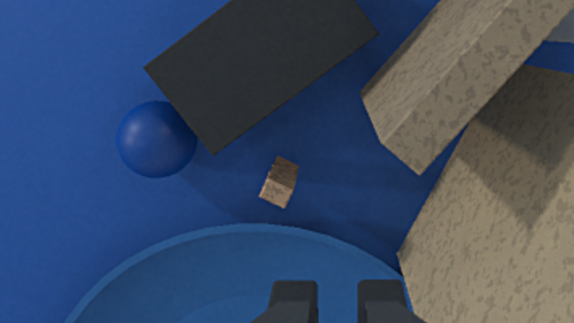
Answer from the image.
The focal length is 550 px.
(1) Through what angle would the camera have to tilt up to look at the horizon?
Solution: about 75°
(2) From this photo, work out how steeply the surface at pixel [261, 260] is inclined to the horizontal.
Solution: about 17°
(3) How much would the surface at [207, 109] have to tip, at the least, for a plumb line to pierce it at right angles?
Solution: about 0°
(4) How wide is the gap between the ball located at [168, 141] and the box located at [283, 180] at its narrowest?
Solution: about 42mm
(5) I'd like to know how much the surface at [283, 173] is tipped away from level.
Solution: about 90°
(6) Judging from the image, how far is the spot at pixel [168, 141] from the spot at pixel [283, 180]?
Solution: about 63mm
